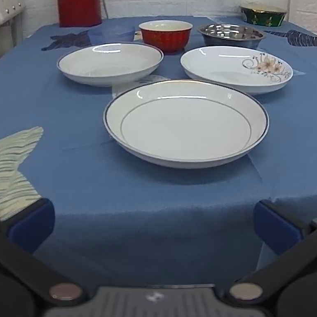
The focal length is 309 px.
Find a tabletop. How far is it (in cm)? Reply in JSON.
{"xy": [313, 134], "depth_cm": 34.3}
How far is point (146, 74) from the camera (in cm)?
45.8
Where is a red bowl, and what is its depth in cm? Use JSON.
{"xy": [165, 35], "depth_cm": 56.2}
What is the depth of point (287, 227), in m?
0.105
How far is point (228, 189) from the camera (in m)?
0.266
